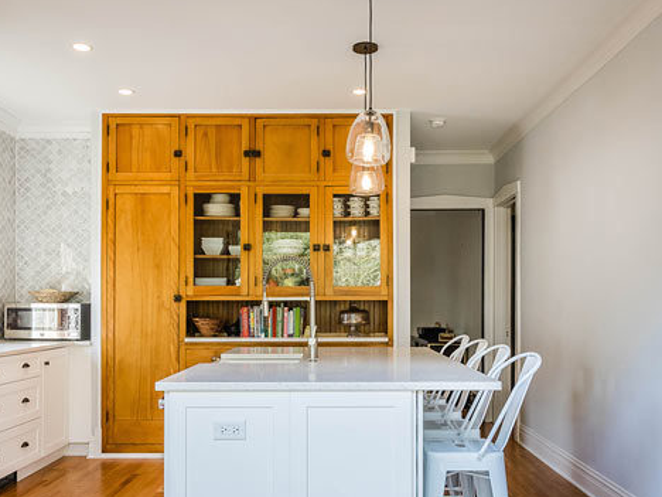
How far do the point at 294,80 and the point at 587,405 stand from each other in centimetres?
272

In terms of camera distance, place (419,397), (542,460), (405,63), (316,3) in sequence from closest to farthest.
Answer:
1. (419,397)
2. (316,3)
3. (405,63)
4. (542,460)

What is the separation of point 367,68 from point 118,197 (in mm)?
2159

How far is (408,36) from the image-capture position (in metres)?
3.94

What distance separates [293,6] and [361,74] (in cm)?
112

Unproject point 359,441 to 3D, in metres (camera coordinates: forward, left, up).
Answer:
(2.52, -0.10, -0.67)

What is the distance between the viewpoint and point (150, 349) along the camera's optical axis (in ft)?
17.6

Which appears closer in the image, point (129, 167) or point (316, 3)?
point (316, 3)

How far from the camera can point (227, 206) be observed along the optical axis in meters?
5.47

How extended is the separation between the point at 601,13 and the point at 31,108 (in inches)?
154

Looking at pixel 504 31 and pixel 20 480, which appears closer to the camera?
pixel 504 31

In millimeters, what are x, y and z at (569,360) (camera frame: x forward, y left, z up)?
(4789, -1560, -736)

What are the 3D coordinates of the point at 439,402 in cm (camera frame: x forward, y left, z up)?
(397, -59, -84)

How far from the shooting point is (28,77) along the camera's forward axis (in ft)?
15.3

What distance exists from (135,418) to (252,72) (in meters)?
2.63

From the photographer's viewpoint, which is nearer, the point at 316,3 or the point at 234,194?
the point at 316,3

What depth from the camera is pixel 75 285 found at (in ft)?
18.8

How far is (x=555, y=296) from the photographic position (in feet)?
16.8

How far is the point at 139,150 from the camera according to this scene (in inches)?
216

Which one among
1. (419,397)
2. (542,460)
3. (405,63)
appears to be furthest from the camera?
(542,460)

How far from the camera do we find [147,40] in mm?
4019

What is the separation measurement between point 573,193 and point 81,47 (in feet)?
10.1

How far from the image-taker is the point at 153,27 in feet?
12.6
